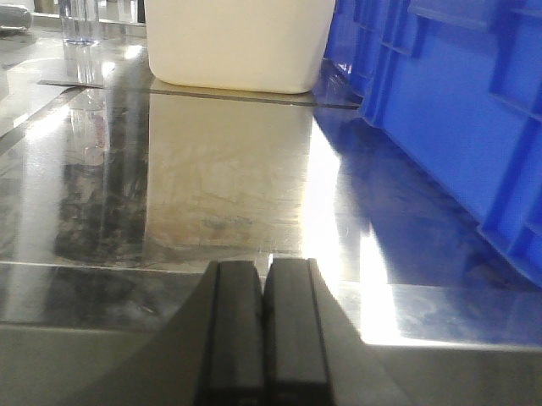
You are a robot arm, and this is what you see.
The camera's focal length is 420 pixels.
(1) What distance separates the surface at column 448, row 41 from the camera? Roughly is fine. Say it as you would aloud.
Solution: thirty-two centimetres
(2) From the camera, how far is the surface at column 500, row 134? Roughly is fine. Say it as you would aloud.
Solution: twenty-six centimetres
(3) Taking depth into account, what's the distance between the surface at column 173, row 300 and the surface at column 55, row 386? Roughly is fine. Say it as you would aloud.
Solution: five centimetres
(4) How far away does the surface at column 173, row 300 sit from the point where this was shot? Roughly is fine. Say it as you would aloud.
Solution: eighteen centimetres
